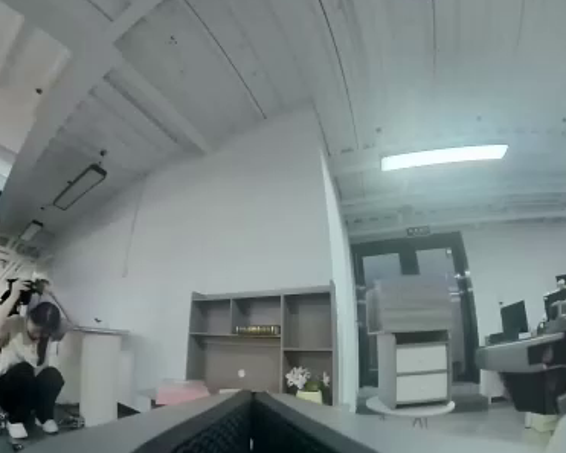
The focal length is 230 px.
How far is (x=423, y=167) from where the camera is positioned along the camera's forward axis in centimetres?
254.0

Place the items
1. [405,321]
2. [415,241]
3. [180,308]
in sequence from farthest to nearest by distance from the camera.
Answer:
[415,241] > [180,308] > [405,321]

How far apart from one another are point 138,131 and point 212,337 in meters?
2.09

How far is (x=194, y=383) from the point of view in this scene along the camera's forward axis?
3.081 ft

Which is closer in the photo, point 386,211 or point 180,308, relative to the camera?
point 180,308

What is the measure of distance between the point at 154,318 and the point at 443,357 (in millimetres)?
1984

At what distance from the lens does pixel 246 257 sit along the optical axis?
1.49m

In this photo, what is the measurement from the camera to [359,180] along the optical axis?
2778mm

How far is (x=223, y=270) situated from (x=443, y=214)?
3.30 m

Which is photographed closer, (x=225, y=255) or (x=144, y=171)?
(x=225, y=255)

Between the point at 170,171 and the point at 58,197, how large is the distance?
4.924 feet

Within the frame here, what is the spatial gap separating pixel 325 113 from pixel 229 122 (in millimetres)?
860

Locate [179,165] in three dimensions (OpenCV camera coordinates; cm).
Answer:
(-105.9, -67.8, 230.3)

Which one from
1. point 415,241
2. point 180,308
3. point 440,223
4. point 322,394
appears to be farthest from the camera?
point 415,241

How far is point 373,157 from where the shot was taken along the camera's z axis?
2414 mm

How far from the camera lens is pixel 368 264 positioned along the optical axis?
12.265 ft

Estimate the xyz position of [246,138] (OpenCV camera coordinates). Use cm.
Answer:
(-30.7, -79.4, 204.7)

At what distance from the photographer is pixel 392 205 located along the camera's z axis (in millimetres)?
3061

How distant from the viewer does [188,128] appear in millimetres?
1875

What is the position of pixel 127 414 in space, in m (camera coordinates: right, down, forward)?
(-1.287, 1.525, 1.230)

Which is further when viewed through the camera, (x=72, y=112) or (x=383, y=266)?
(x=383, y=266)

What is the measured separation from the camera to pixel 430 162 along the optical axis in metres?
1.93

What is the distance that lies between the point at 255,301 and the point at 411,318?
86.5 cm
